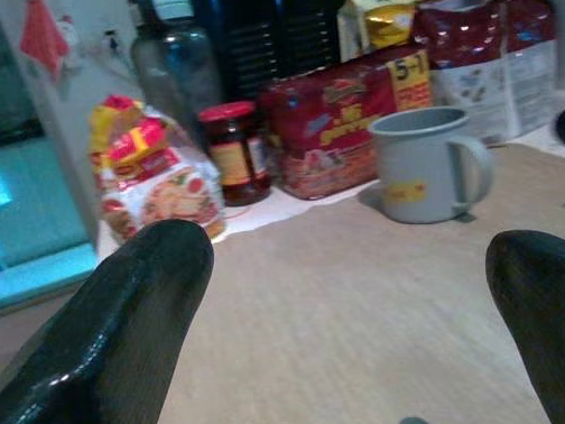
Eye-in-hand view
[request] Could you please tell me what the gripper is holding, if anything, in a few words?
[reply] Nothing; the gripper is empty.
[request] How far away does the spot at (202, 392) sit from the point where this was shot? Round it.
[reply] 25 cm
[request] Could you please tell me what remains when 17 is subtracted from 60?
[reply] Subtracting 17 from 60 leaves 43.
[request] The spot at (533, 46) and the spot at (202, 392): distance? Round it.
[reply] 50 cm
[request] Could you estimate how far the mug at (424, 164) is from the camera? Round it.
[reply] 35 cm
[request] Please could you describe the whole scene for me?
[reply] A light brown surface stretches out in front of two dark gripper fingers. Towards the back are a grey mug, a jar with a red lid and several colourful food packages. A bluish-teal area can be seen on the left side.
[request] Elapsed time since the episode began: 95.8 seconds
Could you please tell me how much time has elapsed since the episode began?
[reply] 95.8 seconds have elapsed since the episode began.
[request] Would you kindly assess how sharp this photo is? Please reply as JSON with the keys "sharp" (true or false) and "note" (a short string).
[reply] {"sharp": false, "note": "The image looks soft and somewhat blurry."}
